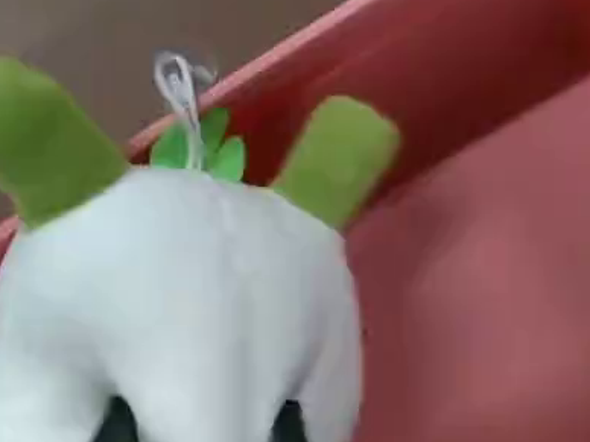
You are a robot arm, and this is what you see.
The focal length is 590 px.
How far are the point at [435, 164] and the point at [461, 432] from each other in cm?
13.0cm
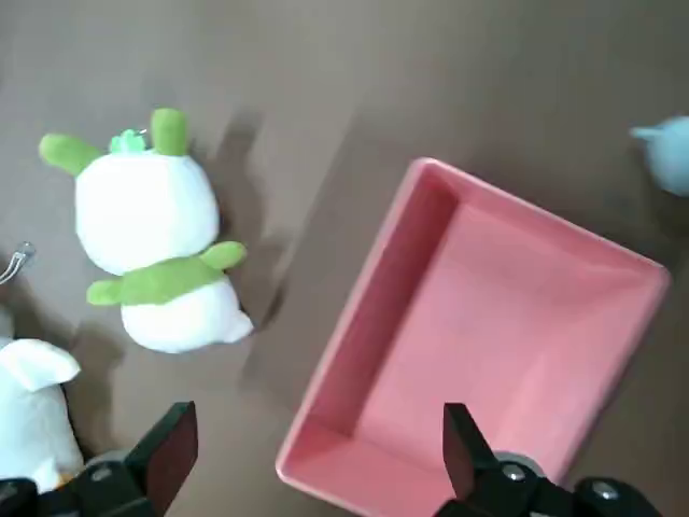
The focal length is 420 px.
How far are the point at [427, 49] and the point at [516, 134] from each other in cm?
13.0cm
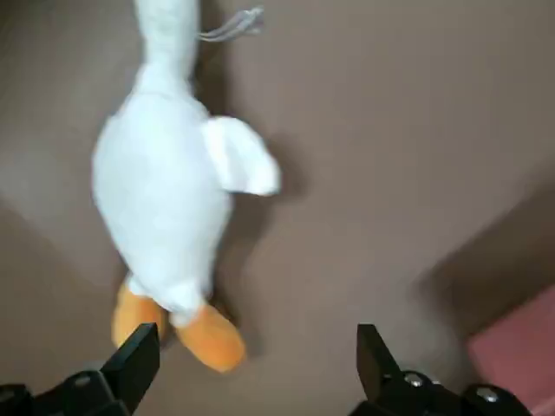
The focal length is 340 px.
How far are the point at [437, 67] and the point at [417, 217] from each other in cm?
13.3cm
